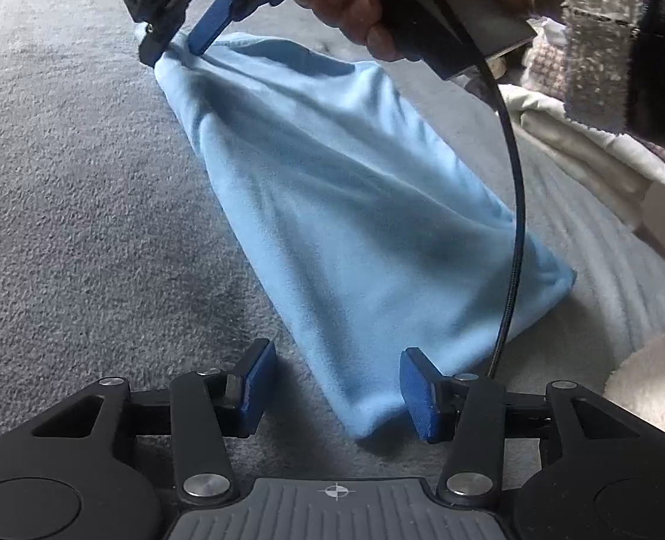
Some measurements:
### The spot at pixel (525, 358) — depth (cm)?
22.8

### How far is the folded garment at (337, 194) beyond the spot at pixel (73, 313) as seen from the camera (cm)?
10.2

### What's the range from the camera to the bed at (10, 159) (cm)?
14.3

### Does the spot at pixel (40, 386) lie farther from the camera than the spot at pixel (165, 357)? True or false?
False

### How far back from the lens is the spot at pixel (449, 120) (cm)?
45.6

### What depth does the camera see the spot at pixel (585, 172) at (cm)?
58.4

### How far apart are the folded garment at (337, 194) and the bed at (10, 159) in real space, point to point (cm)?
15.7

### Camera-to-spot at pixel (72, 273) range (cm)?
13.0

